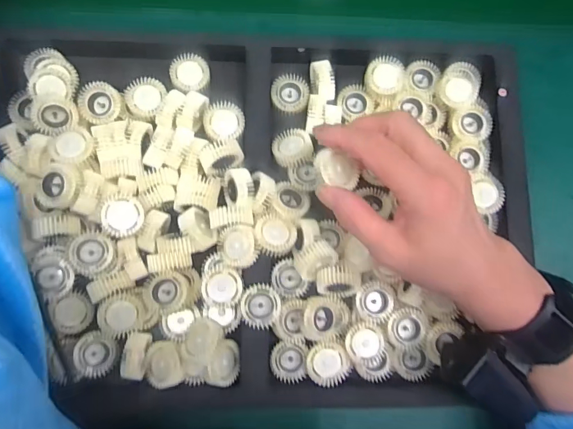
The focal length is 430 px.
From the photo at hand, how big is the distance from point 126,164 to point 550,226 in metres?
0.377

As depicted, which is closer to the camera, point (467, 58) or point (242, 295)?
point (242, 295)

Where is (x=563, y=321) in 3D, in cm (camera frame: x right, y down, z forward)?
(17.1, 6.6, 26.6)

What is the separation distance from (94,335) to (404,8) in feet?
2.088

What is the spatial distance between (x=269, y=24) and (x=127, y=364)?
308 millimetres

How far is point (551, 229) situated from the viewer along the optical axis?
40.0cm

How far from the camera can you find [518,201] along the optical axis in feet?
1.143

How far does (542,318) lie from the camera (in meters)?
0.269

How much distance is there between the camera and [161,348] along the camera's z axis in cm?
31.7

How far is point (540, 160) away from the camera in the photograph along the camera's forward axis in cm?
41.1

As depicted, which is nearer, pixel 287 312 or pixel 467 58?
pixel 287 312

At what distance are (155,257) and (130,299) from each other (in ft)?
0.114

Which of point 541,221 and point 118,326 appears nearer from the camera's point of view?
point 118,326

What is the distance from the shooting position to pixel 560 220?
0.398m

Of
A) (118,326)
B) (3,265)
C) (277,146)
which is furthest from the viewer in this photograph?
(277,146)

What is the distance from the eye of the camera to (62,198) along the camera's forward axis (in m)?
0.307

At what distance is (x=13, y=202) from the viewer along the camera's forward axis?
24.2 centimetres

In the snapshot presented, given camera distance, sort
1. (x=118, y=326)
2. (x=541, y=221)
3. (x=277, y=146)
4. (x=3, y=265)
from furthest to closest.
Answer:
(x=541, y=221)
(x=277, y=146)
(x=118, y=326)
(x=3, y=265)

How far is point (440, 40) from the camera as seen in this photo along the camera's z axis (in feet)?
1.275

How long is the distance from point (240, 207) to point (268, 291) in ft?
0.217

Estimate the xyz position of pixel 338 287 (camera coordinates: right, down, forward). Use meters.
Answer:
(0.038, 0.054, 0.321)

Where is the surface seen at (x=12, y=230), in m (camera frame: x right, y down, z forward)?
(-0.152, 0.009, 0.241)

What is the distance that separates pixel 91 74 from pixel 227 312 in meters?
0.223
